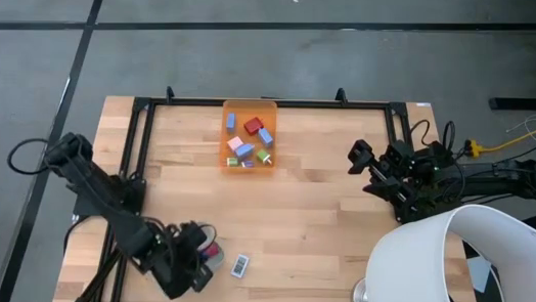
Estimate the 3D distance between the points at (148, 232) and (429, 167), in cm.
62.0
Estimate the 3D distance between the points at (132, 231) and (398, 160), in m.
0.576
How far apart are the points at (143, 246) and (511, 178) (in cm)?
80.3
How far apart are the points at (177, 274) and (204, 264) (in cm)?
11.6
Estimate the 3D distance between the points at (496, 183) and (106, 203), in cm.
89.9
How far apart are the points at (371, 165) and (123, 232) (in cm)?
55.8
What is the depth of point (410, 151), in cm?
71.2
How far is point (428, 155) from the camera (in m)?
0.734
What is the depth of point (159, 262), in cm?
63.2
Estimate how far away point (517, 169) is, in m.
0.733
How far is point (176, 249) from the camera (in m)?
0.714
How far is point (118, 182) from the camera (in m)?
0.895
